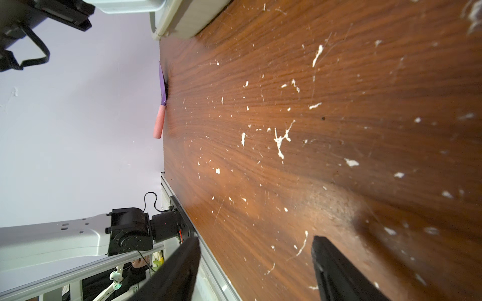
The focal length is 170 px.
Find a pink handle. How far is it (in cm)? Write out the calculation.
Pixel: (159, 120)
Edge pixels: (156, 138), (162, 105)
Size in the image = sqrt((162 - 156)**2 + (138 - 105)**2) = 34 px
True size ~ 10.1 cm
Distance from the camera = focal length * true size / size in the image = 170 * 10.1 / 34 = 50.5 cm
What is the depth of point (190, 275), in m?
0.081
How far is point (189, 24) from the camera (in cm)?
22.8
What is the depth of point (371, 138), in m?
0.093
